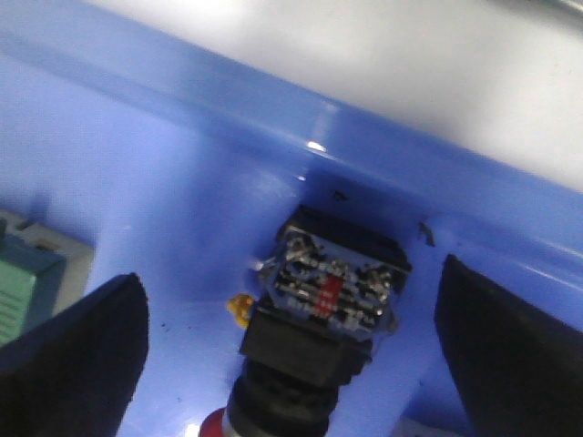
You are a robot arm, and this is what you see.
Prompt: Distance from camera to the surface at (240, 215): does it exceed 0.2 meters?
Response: no

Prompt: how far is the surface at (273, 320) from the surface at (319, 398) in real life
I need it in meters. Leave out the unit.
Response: 0.025

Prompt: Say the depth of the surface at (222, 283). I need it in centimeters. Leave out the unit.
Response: 14.9

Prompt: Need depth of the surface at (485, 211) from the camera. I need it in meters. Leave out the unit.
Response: 0.109

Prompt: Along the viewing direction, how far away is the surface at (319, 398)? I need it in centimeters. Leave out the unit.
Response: 12.0

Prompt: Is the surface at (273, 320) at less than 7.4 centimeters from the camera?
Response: no

